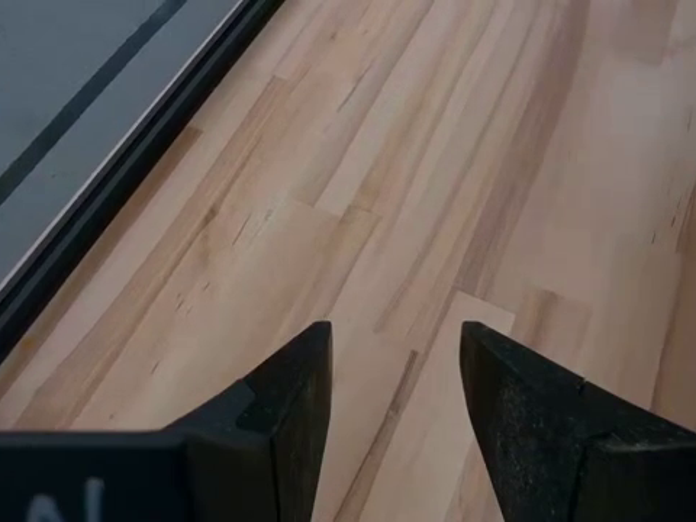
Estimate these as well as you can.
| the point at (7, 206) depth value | 54.3 inches |
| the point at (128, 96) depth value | 60.8 inches |
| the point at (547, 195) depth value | 13.7 inches |
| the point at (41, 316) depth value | 12.8 inches |
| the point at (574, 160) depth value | 14.2 inches |
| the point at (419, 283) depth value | 12.7 inches |
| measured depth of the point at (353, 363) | 11.9 inches |
